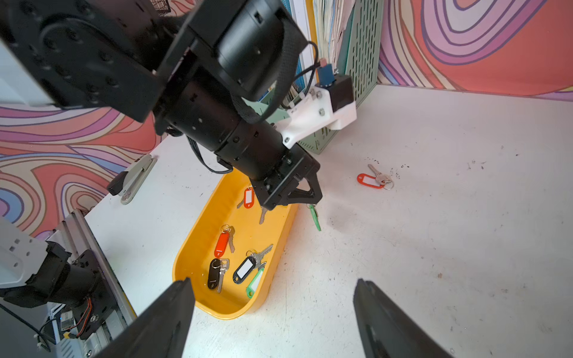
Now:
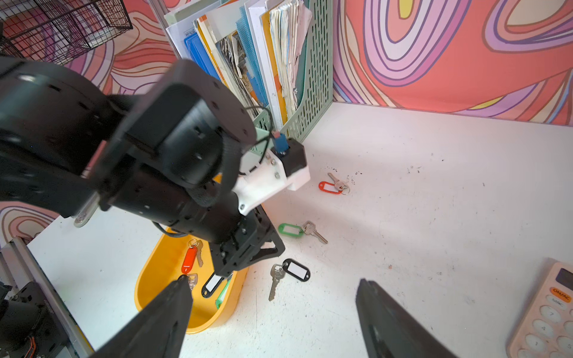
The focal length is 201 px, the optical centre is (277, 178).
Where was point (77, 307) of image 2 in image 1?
[123, 276]
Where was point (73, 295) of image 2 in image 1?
[120, 265]
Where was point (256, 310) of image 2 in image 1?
[286, 303]
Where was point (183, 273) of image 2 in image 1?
[216, 257]
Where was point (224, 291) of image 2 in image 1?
[255, 280]
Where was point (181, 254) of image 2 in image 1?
[214, 237]
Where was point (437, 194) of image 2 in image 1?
[506, 196]
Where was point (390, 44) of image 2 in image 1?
[457, 12]
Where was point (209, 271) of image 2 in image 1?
[240, 256]
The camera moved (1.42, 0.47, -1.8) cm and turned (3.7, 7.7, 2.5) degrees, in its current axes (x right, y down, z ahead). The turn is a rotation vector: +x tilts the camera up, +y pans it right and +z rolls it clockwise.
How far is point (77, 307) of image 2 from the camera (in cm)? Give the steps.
In image 1: (123, 276)
Lens distortion: small, but non-square pixels can throw off triangulation
Depth by eye ≈ 38.4 cm
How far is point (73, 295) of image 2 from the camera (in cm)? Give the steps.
In image 1: (120, 265)
Lens distortion: small, but non-square pixels can throw off triangulation
Depth by eye ≈ 40.2 cm
